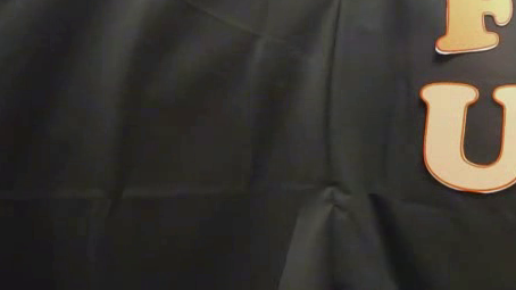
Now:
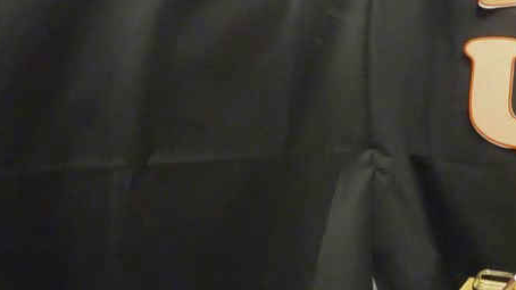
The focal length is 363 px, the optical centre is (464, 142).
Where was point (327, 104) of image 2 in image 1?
[288, 143]
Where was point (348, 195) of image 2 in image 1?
[306, 229]
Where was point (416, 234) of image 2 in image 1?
[372, 267]
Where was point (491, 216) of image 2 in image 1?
[443, 252]
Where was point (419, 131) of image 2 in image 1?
[376, 169]
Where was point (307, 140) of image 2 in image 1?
[268, 178]
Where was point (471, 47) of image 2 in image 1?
[426, 92]
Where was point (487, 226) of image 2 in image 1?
[441, 262]
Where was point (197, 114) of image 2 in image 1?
[168, 153]
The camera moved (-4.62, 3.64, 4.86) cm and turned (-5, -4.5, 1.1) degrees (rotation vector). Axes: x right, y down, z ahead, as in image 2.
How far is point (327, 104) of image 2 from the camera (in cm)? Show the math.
Same point in image 1: (288, 143)
Lens distortion: too large to triangulate
Depth by eye ≈ 73.1 cm
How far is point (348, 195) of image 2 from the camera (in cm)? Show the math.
Same point in image 1: (306, 229)
Lens distortion: too large to triangulate
Depth by eye ≈ 79.1 cm
